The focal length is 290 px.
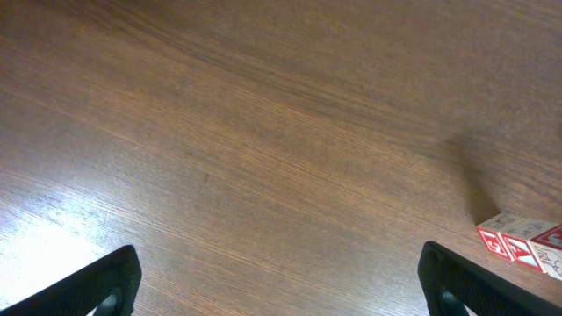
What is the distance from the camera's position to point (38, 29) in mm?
307

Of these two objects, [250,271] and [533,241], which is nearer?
[533,241]

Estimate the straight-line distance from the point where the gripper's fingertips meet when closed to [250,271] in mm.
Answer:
218

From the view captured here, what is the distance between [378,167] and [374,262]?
98 millimetres

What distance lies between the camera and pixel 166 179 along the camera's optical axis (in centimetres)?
29.9

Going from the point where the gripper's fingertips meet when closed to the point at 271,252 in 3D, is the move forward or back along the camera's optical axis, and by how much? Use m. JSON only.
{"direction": "forward", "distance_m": 0.199}

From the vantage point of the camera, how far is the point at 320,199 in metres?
0.295

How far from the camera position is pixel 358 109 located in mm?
296

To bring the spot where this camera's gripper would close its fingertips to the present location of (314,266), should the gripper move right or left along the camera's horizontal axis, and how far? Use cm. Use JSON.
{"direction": "right", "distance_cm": 3.5}

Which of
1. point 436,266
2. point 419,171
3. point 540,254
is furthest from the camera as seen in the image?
point 419,171

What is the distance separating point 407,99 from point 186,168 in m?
0.242

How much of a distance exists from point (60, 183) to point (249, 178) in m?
0.204

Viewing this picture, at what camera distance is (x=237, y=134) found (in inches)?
11.76

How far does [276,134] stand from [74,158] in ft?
0.714

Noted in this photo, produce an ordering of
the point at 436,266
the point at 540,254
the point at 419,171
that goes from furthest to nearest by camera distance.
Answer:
the point at 419,171 > the point at 540,254 > the point at 436,266

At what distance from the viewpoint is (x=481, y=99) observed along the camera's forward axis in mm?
293

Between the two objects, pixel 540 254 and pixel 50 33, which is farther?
pixel 50 33

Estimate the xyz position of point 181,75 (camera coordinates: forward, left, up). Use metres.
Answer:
(0.302, 0.107, 0.089)

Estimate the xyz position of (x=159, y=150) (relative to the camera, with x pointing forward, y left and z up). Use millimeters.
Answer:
(300, 129, 9)

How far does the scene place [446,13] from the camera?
29.7cm

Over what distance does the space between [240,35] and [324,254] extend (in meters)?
0.245

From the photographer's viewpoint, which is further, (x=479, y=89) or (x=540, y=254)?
(x=479, y=89)

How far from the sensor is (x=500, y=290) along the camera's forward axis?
0.063m

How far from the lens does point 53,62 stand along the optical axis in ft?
1.003

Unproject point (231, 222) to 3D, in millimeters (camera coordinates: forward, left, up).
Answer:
(296, 53, -66)

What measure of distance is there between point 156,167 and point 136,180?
2.6cm

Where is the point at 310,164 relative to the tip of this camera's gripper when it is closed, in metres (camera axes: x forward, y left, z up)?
(0.201, -0.030, 0.028)
